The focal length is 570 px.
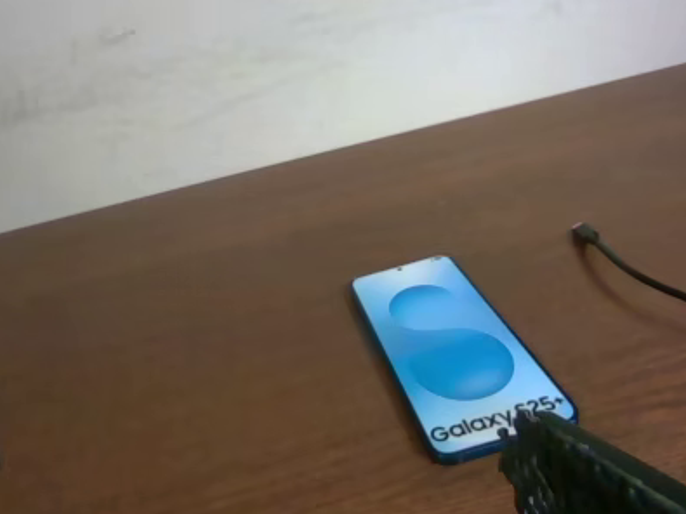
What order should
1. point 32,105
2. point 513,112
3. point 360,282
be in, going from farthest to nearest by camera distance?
point 513,112
point 32,105
point 360,282

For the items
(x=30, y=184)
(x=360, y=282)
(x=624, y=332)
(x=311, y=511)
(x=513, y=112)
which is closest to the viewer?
(x=311, y=511)

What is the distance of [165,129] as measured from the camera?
57.3cm

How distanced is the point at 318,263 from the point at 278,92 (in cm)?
23.1

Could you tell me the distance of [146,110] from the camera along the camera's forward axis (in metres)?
0.56

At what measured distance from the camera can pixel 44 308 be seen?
44.2 centimetres

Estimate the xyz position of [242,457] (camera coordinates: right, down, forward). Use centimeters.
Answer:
(-5.5, 10.8, 30.1)

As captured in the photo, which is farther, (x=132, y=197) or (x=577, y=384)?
(x=132, y=197)

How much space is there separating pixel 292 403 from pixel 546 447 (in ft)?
0.81

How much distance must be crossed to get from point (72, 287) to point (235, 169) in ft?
0.75

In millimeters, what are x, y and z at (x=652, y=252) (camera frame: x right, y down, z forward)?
(203, -3, 407)

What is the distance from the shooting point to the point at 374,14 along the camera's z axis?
0.57 m

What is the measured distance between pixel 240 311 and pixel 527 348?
19.1 cm

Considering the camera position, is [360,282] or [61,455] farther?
[360,282]

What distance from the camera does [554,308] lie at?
372 millimetres

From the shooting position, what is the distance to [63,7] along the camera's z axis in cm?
48.9

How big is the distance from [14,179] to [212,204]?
21.8 cm

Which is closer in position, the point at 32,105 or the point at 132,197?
the point at 32,105

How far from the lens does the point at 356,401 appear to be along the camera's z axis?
326mm

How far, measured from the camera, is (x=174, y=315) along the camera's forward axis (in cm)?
41.4

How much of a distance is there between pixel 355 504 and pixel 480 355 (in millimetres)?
114

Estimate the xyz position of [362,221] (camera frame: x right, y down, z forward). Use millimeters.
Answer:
(15, -31, 492)

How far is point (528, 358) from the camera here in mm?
330
